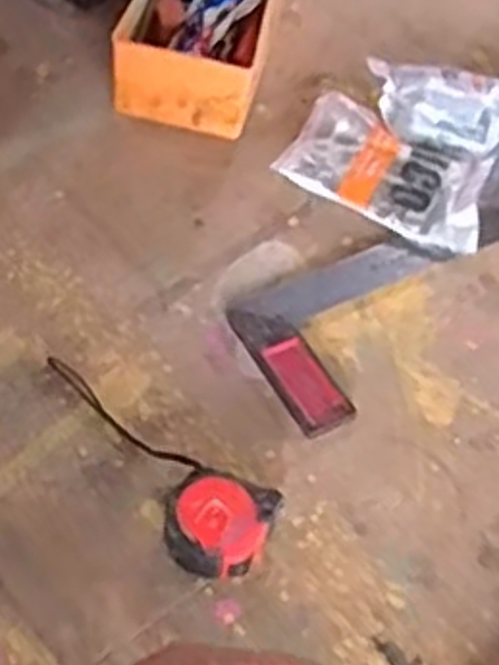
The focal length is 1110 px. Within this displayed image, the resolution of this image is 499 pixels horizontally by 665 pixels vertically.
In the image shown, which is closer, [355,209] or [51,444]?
[51,444]

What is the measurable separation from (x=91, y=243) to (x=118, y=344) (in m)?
0.10

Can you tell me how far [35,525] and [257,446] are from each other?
0.17 m

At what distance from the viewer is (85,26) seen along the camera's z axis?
105.0cm

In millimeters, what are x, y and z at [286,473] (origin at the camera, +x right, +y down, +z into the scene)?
(25, 99, 786)

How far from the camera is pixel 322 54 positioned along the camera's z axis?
104.7cm

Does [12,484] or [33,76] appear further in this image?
[33,76]

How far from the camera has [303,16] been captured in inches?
42.36

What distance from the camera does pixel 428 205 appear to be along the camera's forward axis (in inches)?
36.77

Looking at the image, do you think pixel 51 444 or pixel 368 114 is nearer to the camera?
pixel 51 444

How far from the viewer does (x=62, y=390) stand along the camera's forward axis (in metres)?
0.81

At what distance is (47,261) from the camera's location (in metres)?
0.88

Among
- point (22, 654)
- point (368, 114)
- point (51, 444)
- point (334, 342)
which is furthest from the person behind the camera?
point (368, 114)

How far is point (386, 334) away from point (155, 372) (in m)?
0.19

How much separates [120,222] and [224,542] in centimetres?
31.3

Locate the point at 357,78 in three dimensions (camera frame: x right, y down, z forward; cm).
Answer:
(9.8, -23.3, 102.6)

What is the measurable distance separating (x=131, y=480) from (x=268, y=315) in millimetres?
176

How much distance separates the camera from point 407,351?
87.2cm

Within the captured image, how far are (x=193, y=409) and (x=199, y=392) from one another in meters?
0.02

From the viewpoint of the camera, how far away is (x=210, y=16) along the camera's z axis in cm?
98.6

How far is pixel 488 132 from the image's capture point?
0.98 meters

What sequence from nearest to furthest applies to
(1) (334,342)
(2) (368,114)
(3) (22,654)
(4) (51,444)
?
(3) (22,654), (4) (51,444), (1) (334,342), (2) (368,114)

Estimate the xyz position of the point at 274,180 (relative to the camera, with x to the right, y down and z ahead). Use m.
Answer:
(0.021, -0.129, 0.948)
